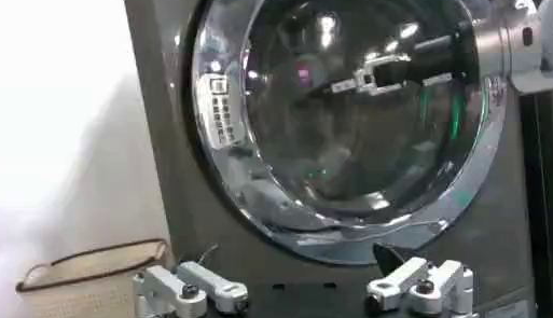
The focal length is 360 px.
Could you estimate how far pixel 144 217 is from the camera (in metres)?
1.26

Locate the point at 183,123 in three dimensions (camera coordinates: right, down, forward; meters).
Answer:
(-0.134, -0.051, 0.521)

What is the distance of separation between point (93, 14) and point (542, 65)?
1.28m

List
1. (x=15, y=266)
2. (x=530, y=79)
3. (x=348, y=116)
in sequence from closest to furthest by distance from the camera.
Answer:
1. (x=530, y=79)
2. (x=348, y=116)
3. (x=15, y=266)

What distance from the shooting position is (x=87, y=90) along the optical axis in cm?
120.3

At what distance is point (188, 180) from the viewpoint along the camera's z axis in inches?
20.70

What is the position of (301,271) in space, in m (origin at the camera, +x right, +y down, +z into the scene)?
(0.040, 0.179, 0.564)

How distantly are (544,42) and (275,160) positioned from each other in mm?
364

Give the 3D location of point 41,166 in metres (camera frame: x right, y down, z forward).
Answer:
(-0.762, 0.025, 1.162)

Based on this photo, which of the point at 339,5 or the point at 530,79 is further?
the point at 339,5

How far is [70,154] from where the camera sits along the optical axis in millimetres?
1188

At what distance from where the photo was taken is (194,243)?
0.54 m

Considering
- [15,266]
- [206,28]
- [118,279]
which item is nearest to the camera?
[206,28]

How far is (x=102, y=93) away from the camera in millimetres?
1217

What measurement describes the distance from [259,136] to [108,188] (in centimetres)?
87.5

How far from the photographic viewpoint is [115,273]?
90.9 cm

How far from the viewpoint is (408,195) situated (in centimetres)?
62.4

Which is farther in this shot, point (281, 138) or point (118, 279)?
point (118, 279)

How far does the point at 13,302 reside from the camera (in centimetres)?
113.8

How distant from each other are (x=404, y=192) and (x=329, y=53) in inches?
10.95

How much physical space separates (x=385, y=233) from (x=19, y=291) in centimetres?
92.5

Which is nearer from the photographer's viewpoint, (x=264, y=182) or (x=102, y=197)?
(x=264, y=182)

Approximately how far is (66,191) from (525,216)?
1290 mm
